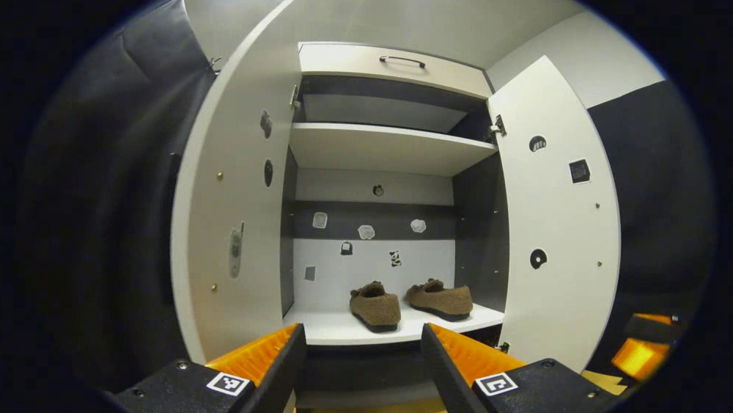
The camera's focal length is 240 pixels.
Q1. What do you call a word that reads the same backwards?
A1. A word that reads the same backwards is called a palindrome.

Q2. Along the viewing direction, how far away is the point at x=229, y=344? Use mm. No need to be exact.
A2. Around 134 millimeters

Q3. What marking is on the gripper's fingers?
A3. Each finger has a small black and white square marker on it.

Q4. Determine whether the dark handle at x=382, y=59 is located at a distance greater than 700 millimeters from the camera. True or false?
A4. False

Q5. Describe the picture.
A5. A robot gripper with orange fingers faces an open white cabinet holding a pair of brown shoes on its lower shelf.

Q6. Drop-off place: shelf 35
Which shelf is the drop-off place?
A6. The drop-off place is shelf 35.

